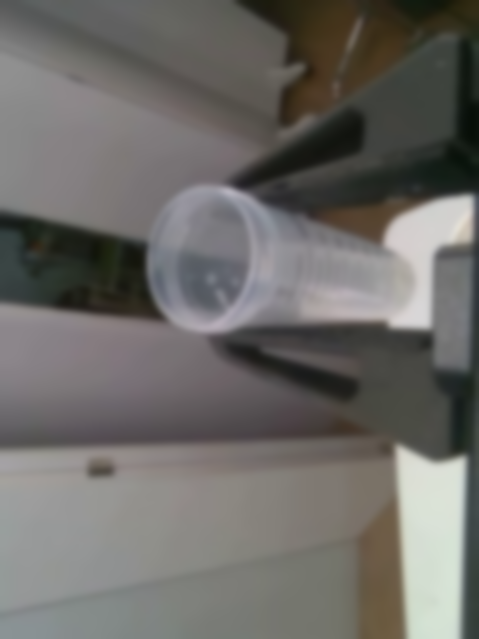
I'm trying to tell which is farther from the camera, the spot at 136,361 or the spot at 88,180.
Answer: Of the spot at 136,361 and the spot at 88,180, the one sitting further away is the spot at 88,180.
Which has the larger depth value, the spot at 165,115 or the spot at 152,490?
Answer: Of the spot at 165,115 and the spot at 152,490, the camera is farther from the spot at 165,115.
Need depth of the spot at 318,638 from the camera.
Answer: The z-distance from the camera to the spot at 318,638 is 1223 mm.
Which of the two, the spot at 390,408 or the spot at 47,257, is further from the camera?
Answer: Of the spot at 390,408 and the spot at 47,257, the more remote from the camera is the spot at 47,257.
